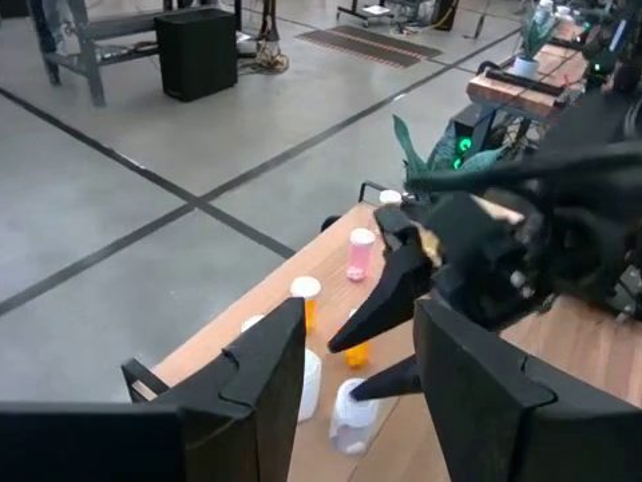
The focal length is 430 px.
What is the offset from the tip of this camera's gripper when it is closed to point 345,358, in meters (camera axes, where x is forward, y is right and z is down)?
(0.317, 0.013, 0.096)

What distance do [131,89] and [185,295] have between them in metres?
2.341

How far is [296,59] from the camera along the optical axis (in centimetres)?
437.0

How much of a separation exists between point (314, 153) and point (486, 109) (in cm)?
134.1

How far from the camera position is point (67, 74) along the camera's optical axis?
3.559 meters

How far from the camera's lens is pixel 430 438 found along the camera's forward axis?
0.523 meters

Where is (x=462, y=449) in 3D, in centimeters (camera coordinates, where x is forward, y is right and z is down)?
(7.8, 2.6, 3.8)

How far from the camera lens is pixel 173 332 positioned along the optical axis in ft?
5.407

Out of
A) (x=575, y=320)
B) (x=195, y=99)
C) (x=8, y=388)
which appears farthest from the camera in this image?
(x=195, y=99)

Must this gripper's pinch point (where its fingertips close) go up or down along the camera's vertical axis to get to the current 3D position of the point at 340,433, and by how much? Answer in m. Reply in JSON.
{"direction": "down", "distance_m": 0.134}

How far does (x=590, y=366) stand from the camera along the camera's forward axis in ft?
2.067

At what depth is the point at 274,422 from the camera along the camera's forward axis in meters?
0.068

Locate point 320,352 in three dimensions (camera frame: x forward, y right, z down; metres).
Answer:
(0.428, 0.000, 0.111)

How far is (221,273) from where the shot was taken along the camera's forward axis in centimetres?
192.4

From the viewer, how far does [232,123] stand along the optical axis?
311.9 centimetres

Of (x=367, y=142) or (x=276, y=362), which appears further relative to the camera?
(x=367, y=142)

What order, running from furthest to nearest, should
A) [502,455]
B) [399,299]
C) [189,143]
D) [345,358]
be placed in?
[189,143] > [345,358] > [399,299] > [502,455]

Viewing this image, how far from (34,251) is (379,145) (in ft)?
7.049

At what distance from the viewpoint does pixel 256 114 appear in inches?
129.11

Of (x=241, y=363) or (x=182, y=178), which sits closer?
(x=241, y=363)

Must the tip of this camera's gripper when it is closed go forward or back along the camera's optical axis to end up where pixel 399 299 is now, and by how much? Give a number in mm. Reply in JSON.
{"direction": "forward", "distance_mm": 139}

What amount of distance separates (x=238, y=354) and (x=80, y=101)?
368.6 centimetres

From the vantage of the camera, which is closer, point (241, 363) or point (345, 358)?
point (241, 363)

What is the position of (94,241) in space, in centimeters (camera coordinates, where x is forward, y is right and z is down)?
(201.1, -104.8, 0.4)

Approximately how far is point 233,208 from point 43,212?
921 millimetres

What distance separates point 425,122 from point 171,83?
199.4 cm

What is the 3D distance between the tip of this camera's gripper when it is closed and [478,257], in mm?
131
